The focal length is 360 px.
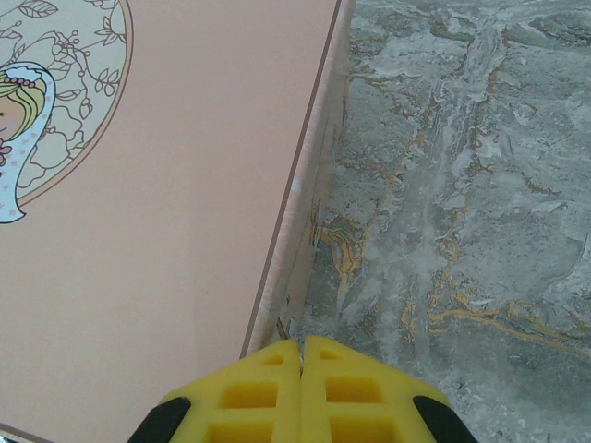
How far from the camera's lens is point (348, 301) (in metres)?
0.174

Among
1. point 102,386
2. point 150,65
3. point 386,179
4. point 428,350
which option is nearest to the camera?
point 102,386

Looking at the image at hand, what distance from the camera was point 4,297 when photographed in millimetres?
99

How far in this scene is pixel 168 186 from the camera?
0.102 meters

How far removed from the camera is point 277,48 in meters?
0.109

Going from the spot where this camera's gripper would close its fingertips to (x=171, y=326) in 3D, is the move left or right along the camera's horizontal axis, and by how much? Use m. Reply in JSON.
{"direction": "left", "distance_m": 0.033}

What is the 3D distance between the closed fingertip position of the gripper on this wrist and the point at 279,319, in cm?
1.4

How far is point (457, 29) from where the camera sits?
0.213m

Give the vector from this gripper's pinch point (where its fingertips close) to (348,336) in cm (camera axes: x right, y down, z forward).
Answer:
(2.3, 1.9, 7.6)

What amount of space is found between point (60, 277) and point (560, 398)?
19.3 centimetres

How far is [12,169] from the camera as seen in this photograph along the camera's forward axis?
109mm

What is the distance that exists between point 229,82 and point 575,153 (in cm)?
17.8

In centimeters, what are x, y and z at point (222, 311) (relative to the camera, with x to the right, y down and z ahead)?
(-1.9, 2.3, 9.1)

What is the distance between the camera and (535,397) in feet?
0.499

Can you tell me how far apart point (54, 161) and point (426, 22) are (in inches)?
8.38

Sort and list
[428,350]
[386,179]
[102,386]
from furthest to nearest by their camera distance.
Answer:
[386,179]
[428,350]
[102,386]

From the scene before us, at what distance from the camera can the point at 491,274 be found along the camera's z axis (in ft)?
0.556

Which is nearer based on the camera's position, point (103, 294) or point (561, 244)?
point (103, 294)

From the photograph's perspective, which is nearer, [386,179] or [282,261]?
[282,261]

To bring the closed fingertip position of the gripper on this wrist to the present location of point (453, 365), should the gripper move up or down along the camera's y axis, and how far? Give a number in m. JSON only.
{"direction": "down", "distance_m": 0.029}

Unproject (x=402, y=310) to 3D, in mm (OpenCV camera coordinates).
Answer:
(49, 42, 170)

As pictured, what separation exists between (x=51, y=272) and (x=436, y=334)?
0.500 ft

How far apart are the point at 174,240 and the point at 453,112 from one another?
168mm

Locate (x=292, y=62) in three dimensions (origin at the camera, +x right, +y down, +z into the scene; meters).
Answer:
(-0.002, -0.048, 0.108)

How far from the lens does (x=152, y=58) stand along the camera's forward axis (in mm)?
112
